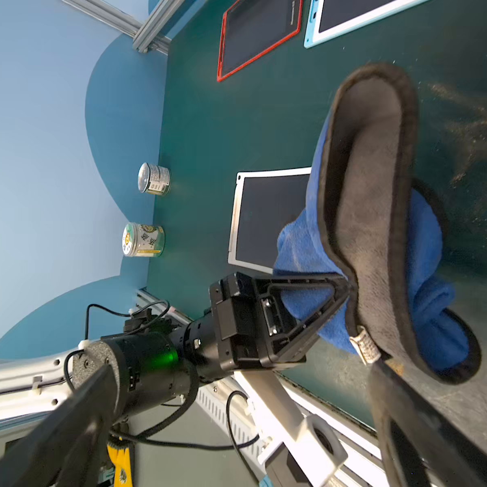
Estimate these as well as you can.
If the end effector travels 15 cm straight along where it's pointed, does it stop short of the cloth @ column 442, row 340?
no

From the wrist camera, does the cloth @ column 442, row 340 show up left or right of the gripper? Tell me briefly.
Should be right.

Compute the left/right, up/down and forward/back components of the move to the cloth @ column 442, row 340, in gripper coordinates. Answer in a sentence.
It's 13.7 cm to the right, 5.6 cm down and 7.0 cm forward.

